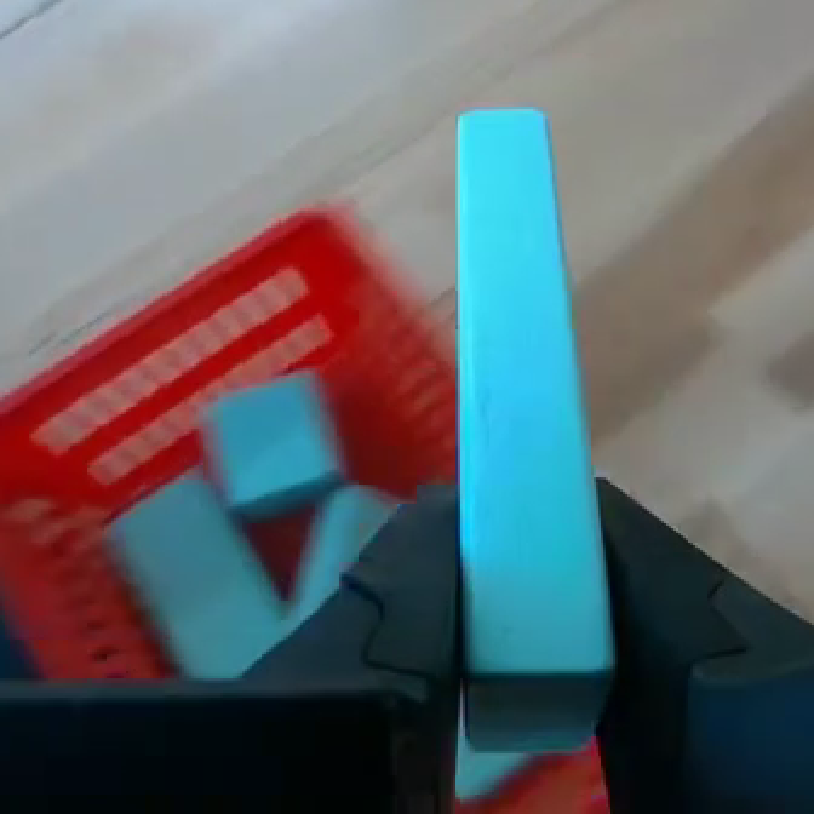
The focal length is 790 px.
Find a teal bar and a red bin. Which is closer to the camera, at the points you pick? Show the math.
Teal bar: at (514, 403), depth ≈ 9.4 cm
Red bin: at (185, 466), depth ≈ 22.3 cm
Compare the depths: 9.4 < 22.3
Answer: teal bar
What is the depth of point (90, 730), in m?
0.04
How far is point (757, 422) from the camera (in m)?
0.24
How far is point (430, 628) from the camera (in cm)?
6.6
